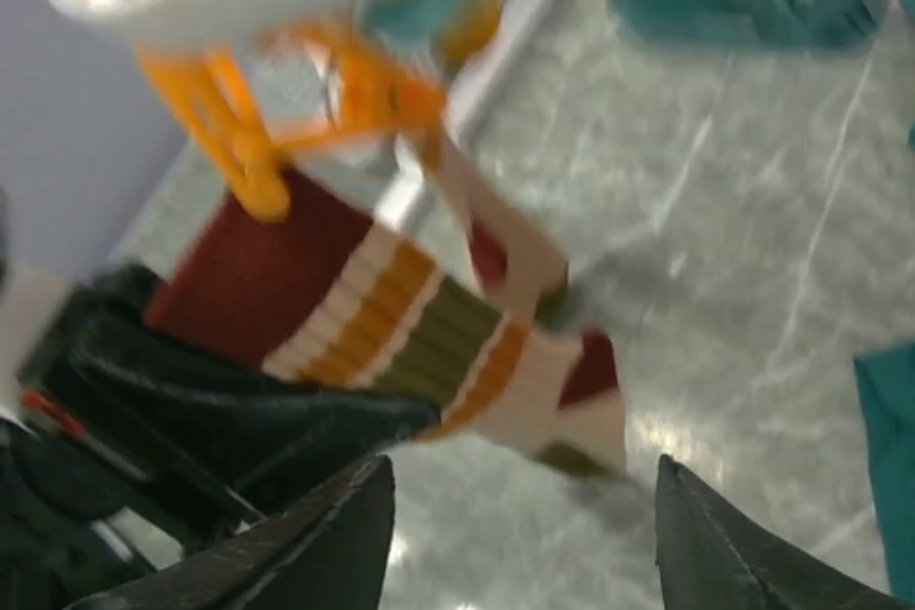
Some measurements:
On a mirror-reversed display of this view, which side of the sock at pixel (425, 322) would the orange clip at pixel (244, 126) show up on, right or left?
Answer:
right
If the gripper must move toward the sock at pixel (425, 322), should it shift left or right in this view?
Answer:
left
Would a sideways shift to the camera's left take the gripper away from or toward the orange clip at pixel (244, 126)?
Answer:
toward
